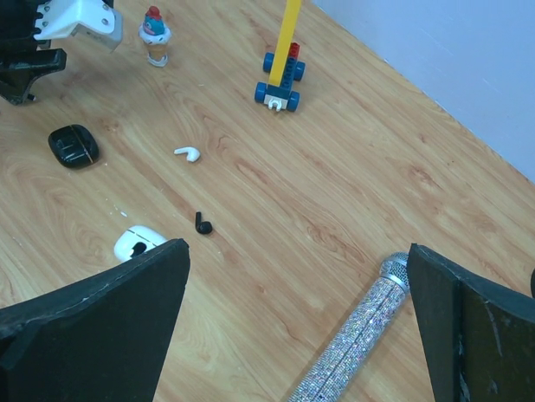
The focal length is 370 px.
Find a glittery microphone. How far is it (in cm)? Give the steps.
Position in the image: (355, 339)
Opposite edges: (338, 331), (369, 352)
Size in pixels = √((369 - 338)² + (352 - 331)²) = 37 px
Real size ≈ 3.7 cm
Distance = focal length × real size / size in pixels = 370 × 3.7 / 37 = 37.0 cm
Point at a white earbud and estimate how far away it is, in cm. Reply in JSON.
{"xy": [190, 153], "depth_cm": 46.4}
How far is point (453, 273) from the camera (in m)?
0.10
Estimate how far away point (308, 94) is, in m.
0.57
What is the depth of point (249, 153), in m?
0.50
